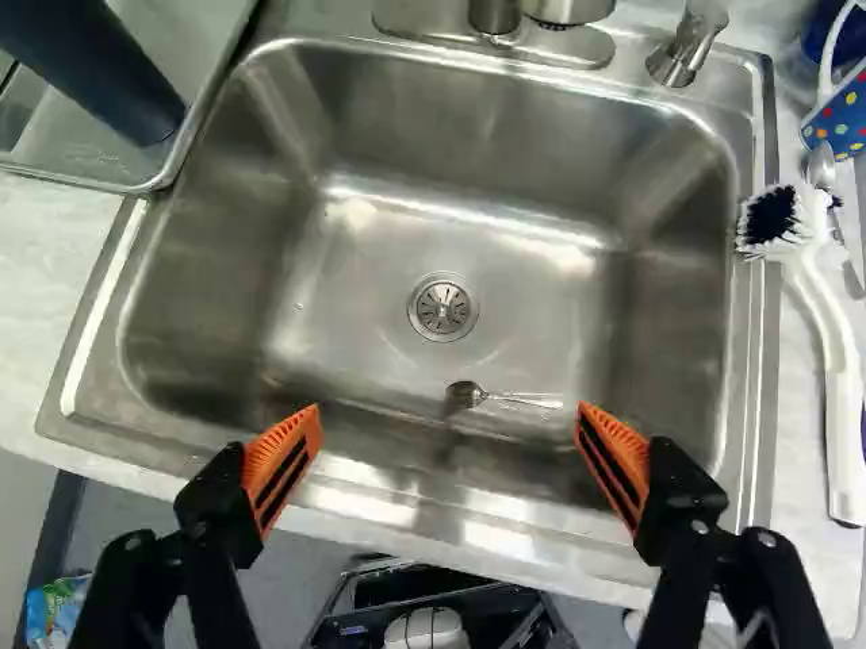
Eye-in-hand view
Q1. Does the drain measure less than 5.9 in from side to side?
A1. yes

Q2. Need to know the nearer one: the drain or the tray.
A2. the tray

